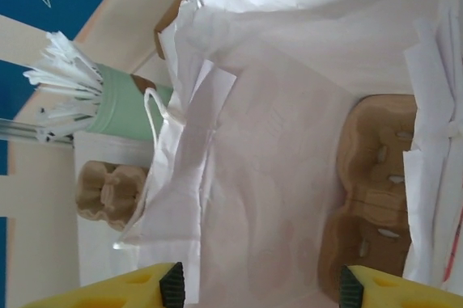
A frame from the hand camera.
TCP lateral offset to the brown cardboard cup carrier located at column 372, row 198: 4.6 inches right
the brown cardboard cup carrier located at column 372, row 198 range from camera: 13.1 inches
